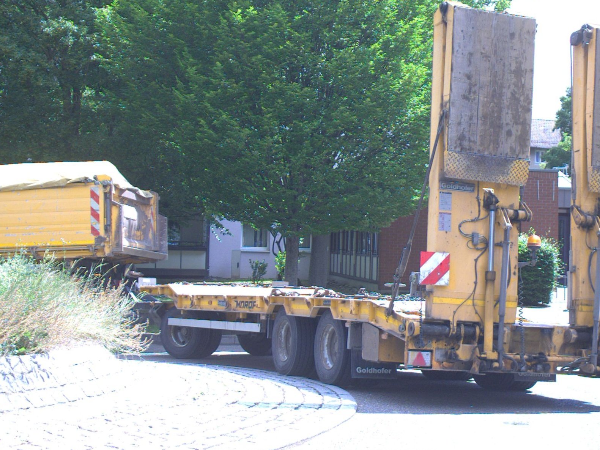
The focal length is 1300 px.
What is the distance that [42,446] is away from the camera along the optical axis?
813cm

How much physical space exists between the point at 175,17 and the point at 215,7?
90 centimetres

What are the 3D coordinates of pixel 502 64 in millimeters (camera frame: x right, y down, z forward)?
(1747, -1376, 11204)

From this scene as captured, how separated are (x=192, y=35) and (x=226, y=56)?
2.85 ft

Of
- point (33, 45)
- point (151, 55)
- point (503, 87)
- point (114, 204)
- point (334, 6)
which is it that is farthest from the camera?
point (33, 45)

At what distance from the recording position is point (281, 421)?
9931 millimetres

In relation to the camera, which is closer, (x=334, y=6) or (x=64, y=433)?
(x=64, y=433)

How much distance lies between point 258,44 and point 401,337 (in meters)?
12.6

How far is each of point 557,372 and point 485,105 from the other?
247 cm

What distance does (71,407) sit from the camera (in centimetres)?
984

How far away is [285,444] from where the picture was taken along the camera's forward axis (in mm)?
8770

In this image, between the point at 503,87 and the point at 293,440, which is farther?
the point at 503,87

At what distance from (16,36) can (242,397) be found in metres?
17.2

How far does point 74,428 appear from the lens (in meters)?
8.86

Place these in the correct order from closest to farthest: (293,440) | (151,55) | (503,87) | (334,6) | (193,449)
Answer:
(193,449) → (293,440) → (503,87) → (334,6) → (151,55)

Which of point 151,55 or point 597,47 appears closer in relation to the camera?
point 597,47

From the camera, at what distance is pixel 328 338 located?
45.7 ft

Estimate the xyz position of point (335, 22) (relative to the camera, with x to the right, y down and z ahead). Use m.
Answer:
(0.62, -3.56, 23.02)

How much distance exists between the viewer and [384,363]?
11.8 metres

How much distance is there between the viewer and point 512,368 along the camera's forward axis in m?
11.1

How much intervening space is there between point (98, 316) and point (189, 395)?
1.05 metres

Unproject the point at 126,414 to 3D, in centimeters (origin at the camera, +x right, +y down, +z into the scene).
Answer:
(-129, 140, 969)

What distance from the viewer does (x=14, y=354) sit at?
32.1 ft
